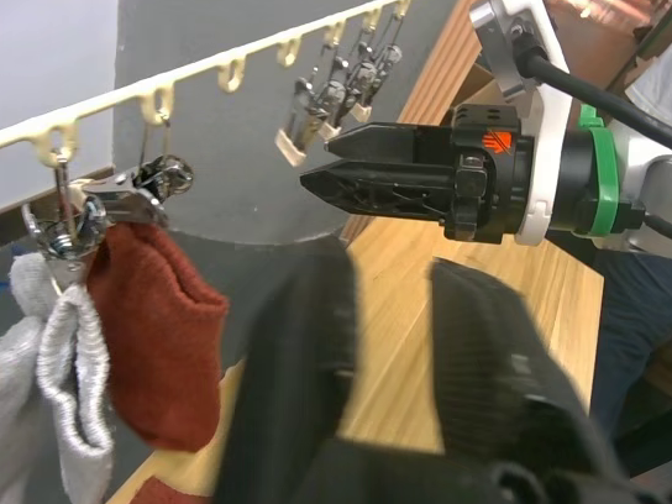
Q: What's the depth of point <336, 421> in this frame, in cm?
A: 7.4 cm.
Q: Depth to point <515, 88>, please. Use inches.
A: 7.8 in.
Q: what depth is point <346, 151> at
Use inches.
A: 10.1 in.
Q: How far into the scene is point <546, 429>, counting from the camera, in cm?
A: 6.9 cm.
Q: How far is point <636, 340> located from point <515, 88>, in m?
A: 0.860 m.
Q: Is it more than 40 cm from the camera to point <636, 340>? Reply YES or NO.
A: YES.
